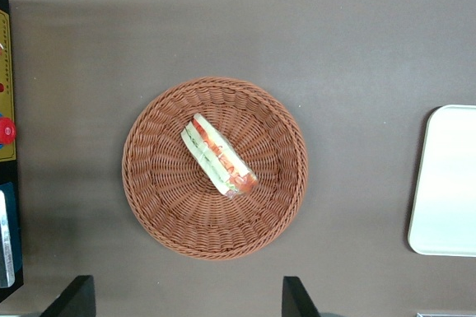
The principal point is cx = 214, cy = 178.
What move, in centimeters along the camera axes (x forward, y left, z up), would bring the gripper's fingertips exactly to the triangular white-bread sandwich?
26.9, -3.5, 5.5
